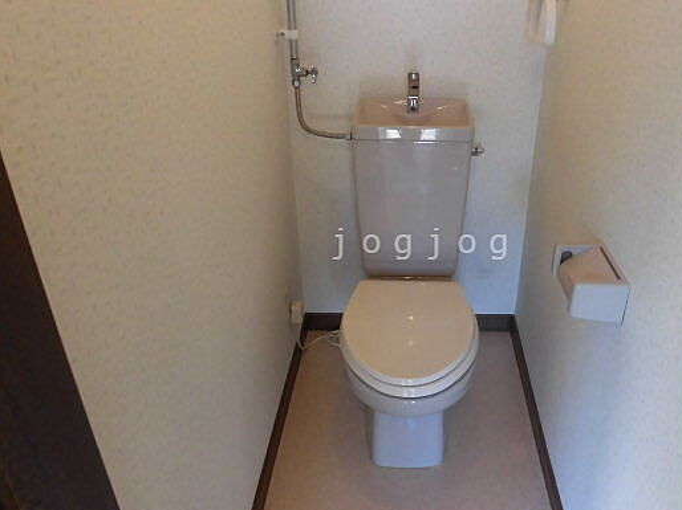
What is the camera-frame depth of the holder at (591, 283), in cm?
115.1
